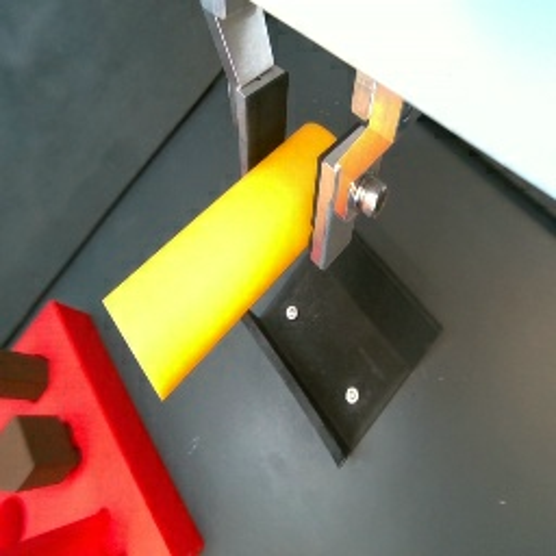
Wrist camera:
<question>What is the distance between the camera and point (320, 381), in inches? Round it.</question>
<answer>Around 12 inches.</answer>
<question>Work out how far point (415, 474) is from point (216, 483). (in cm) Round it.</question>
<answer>17 centimeters</answer>
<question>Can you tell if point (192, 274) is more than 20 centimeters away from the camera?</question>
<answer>nope</answer>
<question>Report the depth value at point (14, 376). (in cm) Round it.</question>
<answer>29 centimeters or so.</answer>
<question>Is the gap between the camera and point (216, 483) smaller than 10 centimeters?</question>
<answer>nope</answer>
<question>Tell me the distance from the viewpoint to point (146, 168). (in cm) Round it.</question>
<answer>I'd say 41 centimeters.</answer>
